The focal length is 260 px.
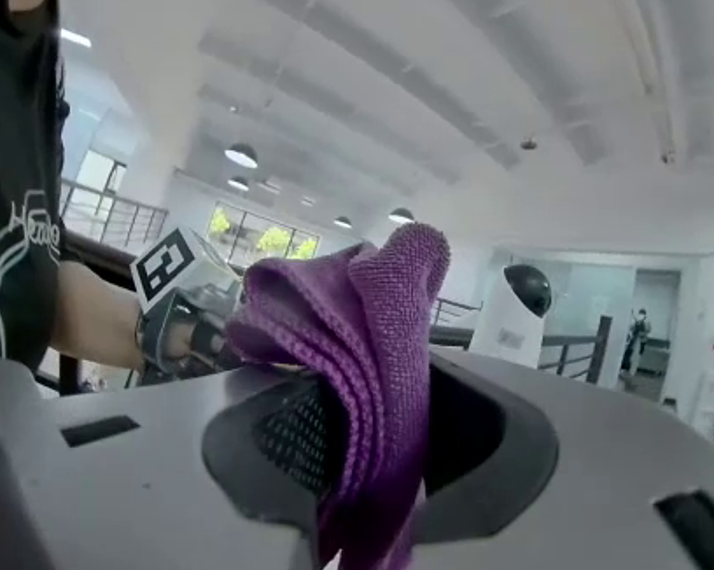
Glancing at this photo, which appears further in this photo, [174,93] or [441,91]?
[174,93]

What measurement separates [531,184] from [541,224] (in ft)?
2.61

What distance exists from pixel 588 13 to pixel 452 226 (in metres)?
4.70

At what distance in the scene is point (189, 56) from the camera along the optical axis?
2.81 metres

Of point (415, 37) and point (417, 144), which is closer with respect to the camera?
point (415, 37)

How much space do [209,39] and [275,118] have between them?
186.2 cm

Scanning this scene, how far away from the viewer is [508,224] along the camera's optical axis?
4368 mm

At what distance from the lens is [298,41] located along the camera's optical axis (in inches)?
95.74

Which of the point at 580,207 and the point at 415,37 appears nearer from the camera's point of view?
the point at 415,37

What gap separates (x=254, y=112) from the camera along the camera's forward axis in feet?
13.84

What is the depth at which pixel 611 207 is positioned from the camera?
278.3 centimetres

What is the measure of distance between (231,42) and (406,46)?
102.04 inches

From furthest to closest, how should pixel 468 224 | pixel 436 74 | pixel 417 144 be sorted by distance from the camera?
1. pixel 468 224
2. pixel 417 144
3. pixel 436 74

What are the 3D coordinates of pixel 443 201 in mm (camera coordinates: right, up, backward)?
(2038, 1909, -5757)

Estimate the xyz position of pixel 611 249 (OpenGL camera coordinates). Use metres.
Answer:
(3.694, 0.306, -2.855)

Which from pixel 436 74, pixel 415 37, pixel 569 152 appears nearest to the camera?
pixel 415 37

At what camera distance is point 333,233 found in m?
7.69

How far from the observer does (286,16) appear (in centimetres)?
208.2

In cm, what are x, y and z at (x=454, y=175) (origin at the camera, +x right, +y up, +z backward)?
(198.3, 218.2, -481.2)

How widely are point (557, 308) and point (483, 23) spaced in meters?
5.30

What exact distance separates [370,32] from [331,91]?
129.9cm

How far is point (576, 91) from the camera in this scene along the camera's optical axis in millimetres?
1860

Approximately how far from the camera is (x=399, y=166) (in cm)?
500.8
